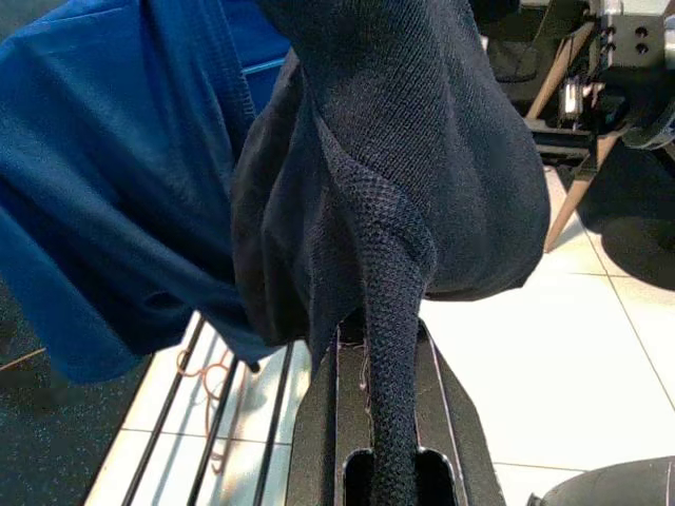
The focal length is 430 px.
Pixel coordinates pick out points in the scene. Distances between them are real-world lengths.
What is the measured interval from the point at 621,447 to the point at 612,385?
0.453 feet

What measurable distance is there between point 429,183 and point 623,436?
99.5cm

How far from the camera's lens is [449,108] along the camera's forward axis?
0.090 meters

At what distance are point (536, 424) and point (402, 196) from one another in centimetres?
96.2

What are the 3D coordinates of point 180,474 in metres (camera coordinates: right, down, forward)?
(-0.281, 0.392, 0.747)

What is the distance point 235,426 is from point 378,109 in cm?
81.4

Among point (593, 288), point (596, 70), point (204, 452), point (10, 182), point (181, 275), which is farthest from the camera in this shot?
point (593, 288)

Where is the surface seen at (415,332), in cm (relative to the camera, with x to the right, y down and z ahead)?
(1.3, 1.3, 7.1)

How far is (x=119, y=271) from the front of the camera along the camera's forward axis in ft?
1.175

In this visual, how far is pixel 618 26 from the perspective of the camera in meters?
0.209

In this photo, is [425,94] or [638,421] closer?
[425,94]

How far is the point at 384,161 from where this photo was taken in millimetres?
82

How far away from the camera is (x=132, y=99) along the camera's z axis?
0.318 m

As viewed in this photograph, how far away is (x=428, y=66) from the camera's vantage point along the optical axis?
3.35 inches

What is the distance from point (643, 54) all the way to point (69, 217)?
36.9cm

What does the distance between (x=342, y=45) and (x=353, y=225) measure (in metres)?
0.039

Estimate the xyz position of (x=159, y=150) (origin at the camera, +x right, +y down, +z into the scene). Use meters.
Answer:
(-0.145, -0.082, 0.340)

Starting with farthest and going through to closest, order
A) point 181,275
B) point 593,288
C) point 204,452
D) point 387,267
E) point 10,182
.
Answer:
point 593,288, point 204,452, point 181,275, point 10,182, point 387,267

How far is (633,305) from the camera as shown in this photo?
41.75 inches

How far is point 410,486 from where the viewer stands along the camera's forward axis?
0.062 meters

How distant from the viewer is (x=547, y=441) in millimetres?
848

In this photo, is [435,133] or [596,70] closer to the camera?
[435,133]

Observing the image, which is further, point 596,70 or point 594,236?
point 594,236
